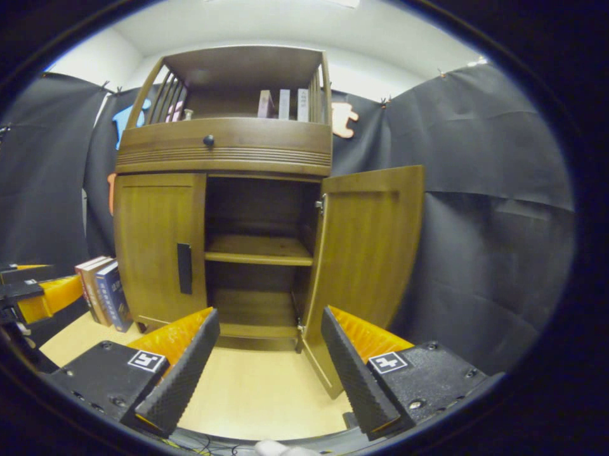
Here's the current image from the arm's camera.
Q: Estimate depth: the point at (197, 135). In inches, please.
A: approximately 15.0 inches
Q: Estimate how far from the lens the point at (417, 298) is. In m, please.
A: approximately 0.826 metres
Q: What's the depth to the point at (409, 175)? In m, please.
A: approximately 0.219 metres
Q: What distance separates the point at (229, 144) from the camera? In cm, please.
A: approximately 40.4 centimetres
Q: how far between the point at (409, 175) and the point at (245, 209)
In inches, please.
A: approximately 27.9 inches
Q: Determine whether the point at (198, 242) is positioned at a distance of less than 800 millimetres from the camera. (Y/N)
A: Y
